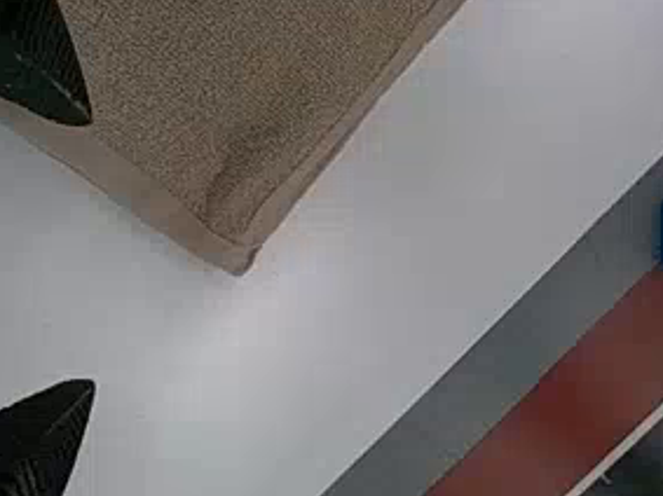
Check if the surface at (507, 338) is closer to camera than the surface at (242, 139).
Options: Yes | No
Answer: No
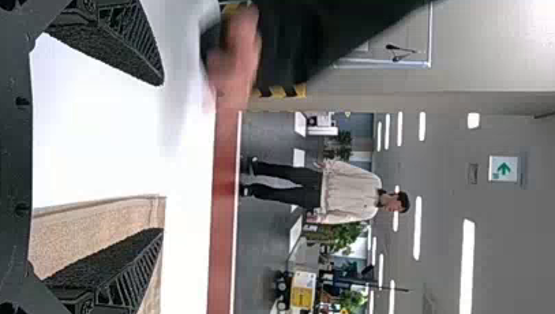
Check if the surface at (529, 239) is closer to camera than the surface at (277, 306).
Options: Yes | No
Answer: Yes
